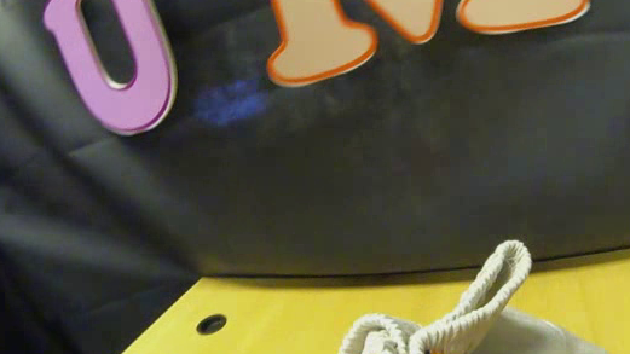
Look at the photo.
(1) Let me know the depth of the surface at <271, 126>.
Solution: 46 centimetres
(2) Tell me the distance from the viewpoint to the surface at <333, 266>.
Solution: 56 centimetres
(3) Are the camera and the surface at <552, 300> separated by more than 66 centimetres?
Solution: No
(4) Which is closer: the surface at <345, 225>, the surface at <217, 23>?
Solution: The surface at <217, 23>
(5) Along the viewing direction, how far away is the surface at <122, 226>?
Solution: 66 centimetres
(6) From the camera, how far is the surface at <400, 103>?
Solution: 41 centimetres
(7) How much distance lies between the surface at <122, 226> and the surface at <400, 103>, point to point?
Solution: 55 centimetres
